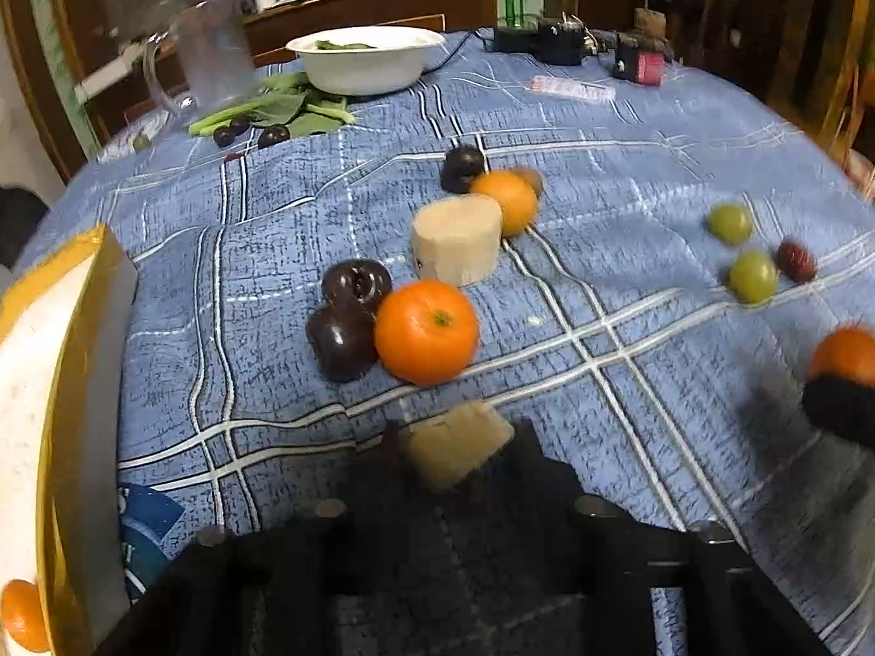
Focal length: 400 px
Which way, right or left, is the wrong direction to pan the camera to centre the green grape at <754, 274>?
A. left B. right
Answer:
A
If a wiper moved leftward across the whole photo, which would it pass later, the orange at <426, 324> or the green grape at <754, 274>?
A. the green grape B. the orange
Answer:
B
